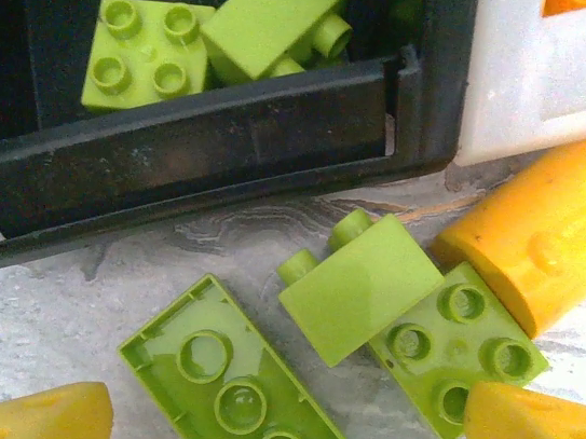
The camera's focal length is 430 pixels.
How far the fingers are from the rounded orange-yellow plastic brick, in cm? 6.7 centimeters.
how far should the hand go to the side and up or down to be in front of the black plastic bin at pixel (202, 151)
In cm, please. Just 1.8 centimeters to the left and 5.1 centimeters up.
What forward distance along the approach axis separates the fingertips from the black plastic bin, in cm? 2.1 centimeters forward.
